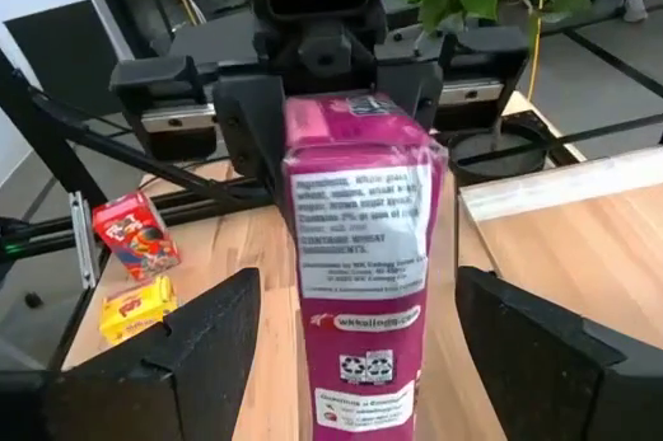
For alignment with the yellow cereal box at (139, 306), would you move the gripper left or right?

I'm going with left.

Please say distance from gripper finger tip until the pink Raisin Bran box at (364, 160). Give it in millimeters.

About 39 mm.

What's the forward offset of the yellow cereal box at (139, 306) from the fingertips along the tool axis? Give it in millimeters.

Something like 261 mm.

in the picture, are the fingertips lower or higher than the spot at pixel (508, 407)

The fingertips are higher in the picture.

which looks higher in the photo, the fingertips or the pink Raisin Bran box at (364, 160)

The pink Raisin Bran box at (364, 160) is higher in the photo.

